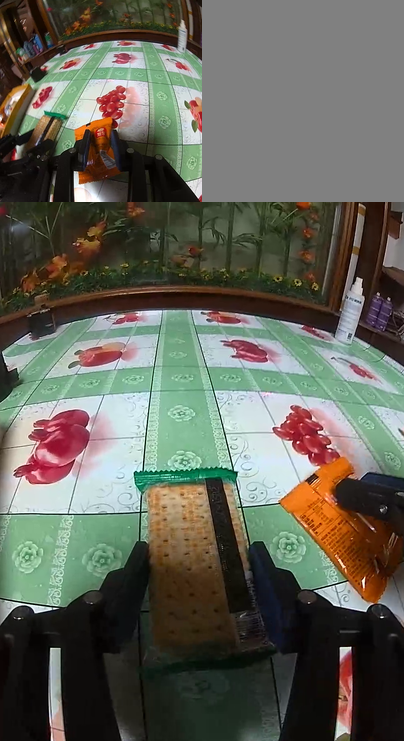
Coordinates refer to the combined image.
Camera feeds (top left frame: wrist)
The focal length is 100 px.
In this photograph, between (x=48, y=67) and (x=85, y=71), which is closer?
(x=85, y=71)

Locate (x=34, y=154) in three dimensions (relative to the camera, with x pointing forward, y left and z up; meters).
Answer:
(0.093, 0.092, -0.073)

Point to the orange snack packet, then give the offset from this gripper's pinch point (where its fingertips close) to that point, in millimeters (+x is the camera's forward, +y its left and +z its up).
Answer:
[99,136], offset (-10, 1, -1)

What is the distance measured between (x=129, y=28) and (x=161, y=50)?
0.840 meters

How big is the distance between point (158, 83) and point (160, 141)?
13.4 centimetres

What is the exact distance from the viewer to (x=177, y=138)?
0.338 feet

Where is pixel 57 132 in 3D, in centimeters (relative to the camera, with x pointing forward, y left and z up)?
(15.7, 8.0, -5.8)

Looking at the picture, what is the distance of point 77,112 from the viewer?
0.179 meters

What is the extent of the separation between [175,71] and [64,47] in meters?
0.580

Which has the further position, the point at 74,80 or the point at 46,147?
the point at 74,80

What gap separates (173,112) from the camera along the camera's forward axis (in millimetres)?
133

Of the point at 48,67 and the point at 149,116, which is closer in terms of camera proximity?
the point at 149,116

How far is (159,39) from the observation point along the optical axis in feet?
2.579

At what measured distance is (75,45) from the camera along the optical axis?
1.128 m

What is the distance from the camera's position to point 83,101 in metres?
0.196

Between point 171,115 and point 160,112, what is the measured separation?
0.074 feet

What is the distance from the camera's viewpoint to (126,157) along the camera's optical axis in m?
0.072

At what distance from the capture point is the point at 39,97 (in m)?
0.253
